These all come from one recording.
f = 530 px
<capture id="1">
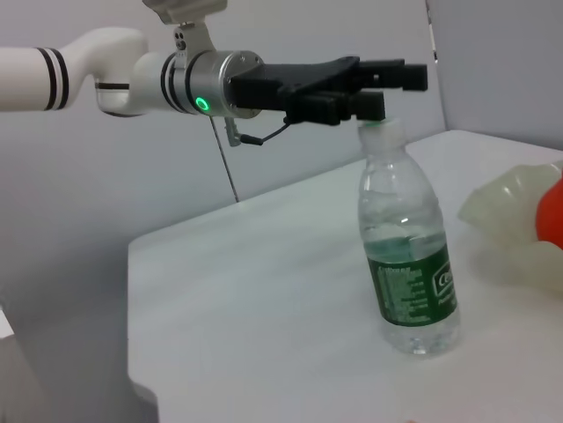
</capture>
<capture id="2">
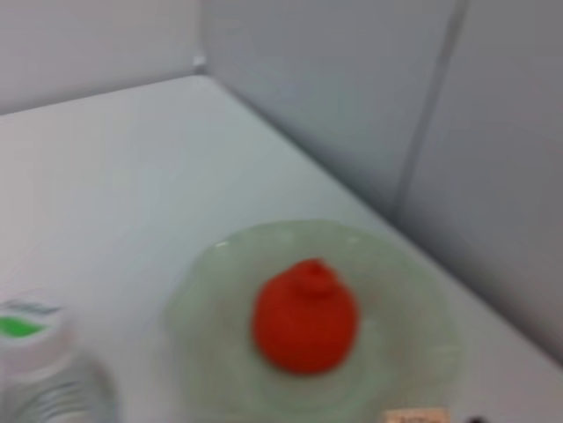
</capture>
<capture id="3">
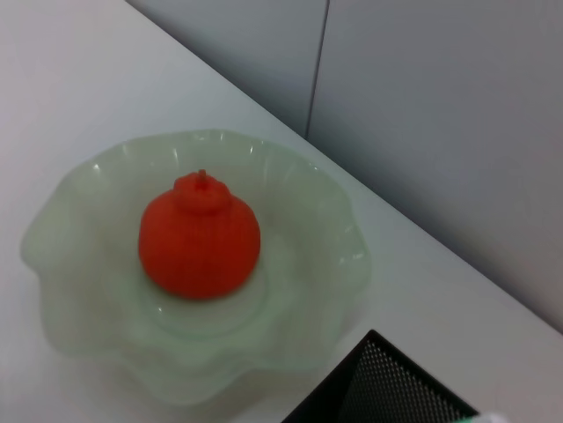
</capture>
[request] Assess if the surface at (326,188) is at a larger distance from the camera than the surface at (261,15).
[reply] No
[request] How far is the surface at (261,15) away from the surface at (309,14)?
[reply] 6.5 cm
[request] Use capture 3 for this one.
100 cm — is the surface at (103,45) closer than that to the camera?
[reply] Yes
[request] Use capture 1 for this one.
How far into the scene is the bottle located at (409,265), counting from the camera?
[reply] 37.2 cm
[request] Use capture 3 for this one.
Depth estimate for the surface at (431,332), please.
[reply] 38.2 cm
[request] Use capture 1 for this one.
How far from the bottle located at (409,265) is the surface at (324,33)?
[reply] 58.8 cm
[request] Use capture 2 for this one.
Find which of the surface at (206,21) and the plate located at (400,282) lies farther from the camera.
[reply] The surface at (206,21)
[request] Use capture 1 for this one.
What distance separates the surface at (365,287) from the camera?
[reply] 52.1 cm
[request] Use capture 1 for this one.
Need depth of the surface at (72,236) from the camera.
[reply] 84.5 cm
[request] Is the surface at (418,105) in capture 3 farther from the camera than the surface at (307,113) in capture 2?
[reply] No
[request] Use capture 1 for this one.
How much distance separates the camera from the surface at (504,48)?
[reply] 77.8 cm
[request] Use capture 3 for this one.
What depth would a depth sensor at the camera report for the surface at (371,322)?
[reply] 38.1 cm
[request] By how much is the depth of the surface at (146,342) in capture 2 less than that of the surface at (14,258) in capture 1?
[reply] 39.5 cm
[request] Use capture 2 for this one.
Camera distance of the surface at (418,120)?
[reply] 50.7 cm
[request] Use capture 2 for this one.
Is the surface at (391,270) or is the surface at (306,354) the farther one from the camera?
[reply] The surface at (391,270)
